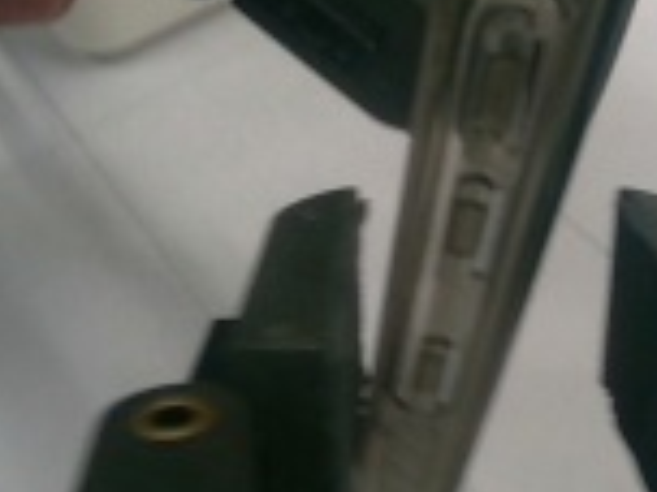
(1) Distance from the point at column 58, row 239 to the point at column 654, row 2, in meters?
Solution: 0.199 m
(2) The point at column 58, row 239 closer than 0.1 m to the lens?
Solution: no
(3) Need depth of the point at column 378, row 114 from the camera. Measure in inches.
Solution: 6.0 in
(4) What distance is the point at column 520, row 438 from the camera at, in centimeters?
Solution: 21.7 cm
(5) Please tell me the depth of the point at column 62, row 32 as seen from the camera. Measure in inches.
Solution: 12.2 in
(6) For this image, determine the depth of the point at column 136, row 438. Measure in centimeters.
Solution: 7.0 cm
